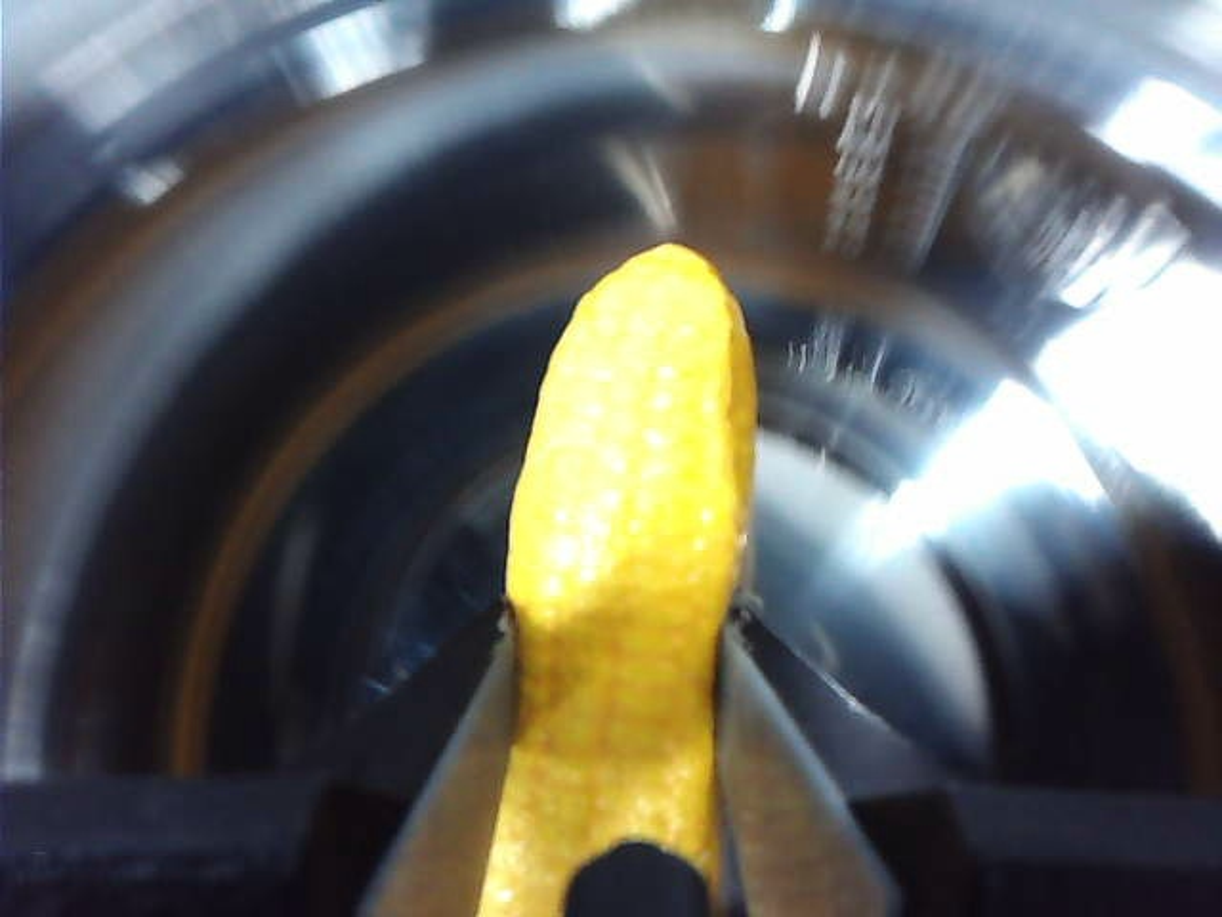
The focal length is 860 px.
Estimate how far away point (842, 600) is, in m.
0.19
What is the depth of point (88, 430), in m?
0.14
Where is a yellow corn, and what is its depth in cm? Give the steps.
Location: (634, 486)
Opposite edges: (508, 574), (730, 594)
Apparent size = sqrt((730 - 508)**2 + (594 - 574)**2) = 223 px
Physical size ~ 3.1 cm
Depth = focal length * physical size / apparent size = 860 * 3.1 / 223 = 12.0 cm
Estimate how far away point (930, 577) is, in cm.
18.3
